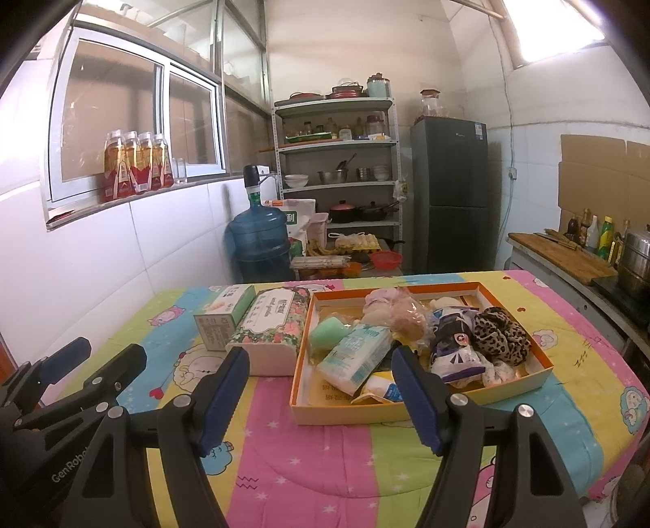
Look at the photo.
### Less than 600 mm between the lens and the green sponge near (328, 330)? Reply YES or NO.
YES.

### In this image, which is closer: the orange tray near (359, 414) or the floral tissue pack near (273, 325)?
The orange tray.

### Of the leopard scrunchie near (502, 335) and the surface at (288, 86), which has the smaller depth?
The leopard scrunchie near (502, 335).

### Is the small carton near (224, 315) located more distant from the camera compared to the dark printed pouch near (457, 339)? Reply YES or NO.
YES.

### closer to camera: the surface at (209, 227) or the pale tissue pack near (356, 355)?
The pale tissue pack near (356, 355).

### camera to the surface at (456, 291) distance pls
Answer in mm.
386 mm.

